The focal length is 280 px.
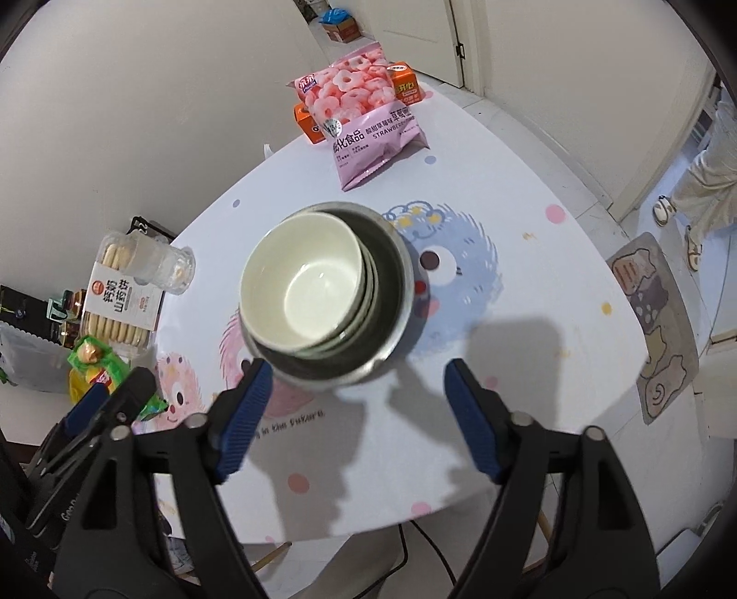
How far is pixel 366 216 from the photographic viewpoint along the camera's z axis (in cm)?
26.1

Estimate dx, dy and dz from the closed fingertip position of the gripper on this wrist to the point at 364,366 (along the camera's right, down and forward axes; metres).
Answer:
(0.005, 0.025, 0.094)

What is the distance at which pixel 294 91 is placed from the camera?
799 mm

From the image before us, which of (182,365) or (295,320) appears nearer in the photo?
(295,320)

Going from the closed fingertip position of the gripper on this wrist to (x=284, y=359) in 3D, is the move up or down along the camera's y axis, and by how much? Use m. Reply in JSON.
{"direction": "down", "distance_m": 0.032}

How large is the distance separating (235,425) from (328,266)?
19.9 centimetres

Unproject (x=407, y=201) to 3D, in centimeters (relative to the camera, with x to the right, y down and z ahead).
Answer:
(5.9, -10.1, 31.2)

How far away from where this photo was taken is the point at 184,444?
0.06m

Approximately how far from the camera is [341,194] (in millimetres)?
347

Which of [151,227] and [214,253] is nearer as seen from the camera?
[214,253]

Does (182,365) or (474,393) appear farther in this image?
(182,365)

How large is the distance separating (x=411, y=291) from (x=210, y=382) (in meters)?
0.30

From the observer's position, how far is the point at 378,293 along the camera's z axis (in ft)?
0.77

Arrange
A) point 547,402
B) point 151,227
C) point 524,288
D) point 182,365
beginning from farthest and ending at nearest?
point 151,227
point 182,365
point 524,288
point 547,402

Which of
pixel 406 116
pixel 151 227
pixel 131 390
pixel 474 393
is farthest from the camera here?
pixel 151 227

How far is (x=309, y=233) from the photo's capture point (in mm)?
245

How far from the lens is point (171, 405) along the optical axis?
1.183 ft

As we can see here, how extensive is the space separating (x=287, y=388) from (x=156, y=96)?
93.6cm

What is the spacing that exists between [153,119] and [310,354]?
37.88 inches

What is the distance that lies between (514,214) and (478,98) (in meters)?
1.34

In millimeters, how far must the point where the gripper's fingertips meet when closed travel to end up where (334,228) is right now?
131

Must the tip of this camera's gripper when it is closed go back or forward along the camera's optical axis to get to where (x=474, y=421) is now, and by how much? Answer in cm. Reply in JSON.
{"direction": "back", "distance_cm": 5.1}

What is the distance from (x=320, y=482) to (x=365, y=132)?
394 millimetres

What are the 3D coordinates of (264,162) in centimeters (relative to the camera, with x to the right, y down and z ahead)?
(-15.5, -21.2, 42.4)

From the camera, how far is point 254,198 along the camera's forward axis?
0.41 meters

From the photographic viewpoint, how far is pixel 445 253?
28.0 centimetres

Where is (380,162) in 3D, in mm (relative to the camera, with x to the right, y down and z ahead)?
(29, -154, 321)
